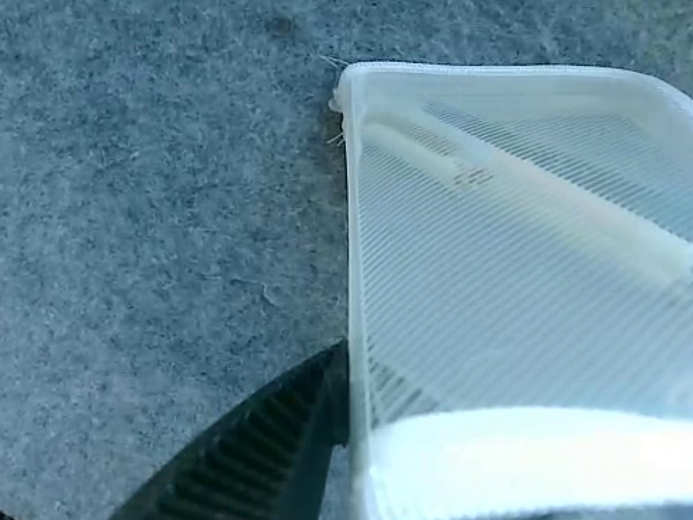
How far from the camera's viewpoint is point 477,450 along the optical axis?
97mm

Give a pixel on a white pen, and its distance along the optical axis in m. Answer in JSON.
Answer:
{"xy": [537, 207], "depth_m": 0.227}

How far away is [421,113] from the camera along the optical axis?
239 mm

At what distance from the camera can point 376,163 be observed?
0.237 m

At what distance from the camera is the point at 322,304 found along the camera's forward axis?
25.8 centimetres

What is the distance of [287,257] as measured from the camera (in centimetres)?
25.8

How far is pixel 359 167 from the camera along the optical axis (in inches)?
9.36

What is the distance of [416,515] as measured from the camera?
0.086m

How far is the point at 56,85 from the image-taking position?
0.856 ft

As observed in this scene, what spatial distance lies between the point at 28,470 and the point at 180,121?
0.517ft

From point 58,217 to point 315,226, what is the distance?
0.344 feet

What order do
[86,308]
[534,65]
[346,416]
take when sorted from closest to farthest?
[346,416] < [534,65] < [86,308]

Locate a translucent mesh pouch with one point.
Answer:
(537, 255)

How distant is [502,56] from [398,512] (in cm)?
20.1

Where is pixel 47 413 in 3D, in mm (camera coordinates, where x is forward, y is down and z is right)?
(269, 64, -124)

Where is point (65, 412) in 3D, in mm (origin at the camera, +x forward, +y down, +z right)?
(268, 63, -116)

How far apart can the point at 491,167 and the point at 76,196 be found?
0.165 meters

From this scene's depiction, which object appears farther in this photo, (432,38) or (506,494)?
(432,38)

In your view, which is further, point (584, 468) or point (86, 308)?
point (86, 308)
